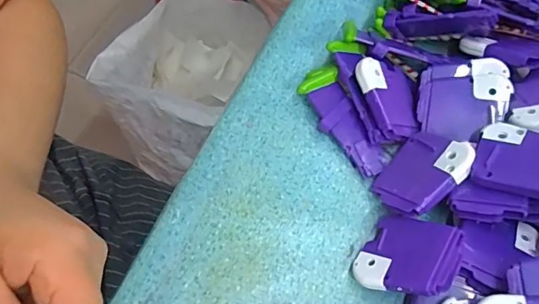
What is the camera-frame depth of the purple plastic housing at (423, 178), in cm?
32.9
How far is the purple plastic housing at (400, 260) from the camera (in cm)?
30.2
